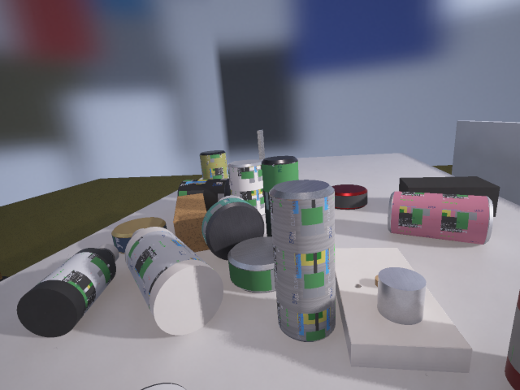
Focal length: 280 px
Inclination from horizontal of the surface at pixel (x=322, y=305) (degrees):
90
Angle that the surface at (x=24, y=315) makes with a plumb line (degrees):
0
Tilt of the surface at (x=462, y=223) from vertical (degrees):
6
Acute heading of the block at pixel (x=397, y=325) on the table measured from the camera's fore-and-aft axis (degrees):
9
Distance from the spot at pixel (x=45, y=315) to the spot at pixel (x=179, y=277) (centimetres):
14.1
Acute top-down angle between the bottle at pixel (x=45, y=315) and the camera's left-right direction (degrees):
86
